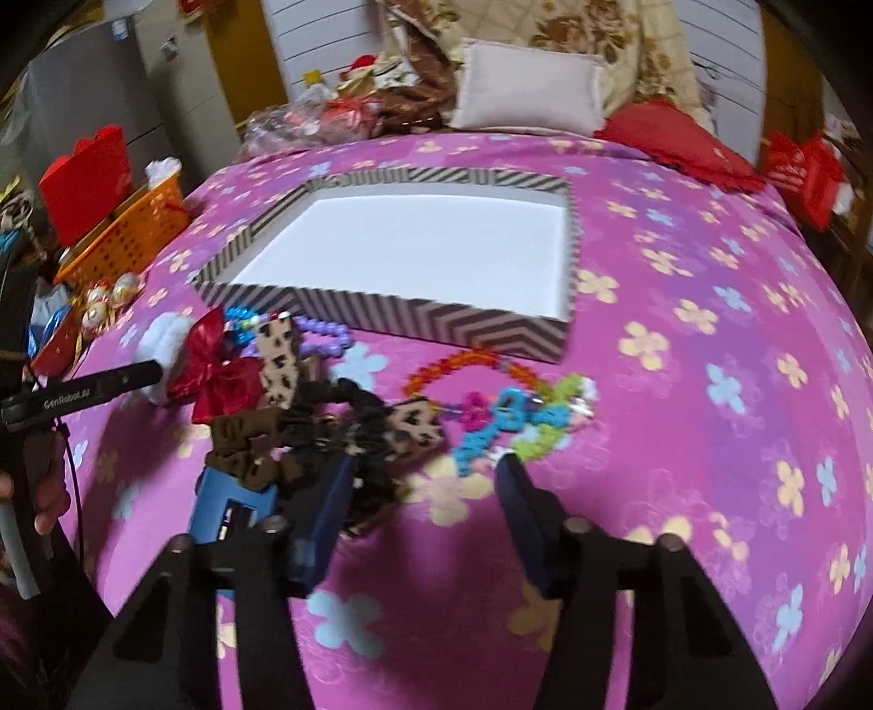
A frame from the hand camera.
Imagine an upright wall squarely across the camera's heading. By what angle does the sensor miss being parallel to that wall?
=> 50 deg
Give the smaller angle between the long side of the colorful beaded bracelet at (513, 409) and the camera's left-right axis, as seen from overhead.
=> 20 deg
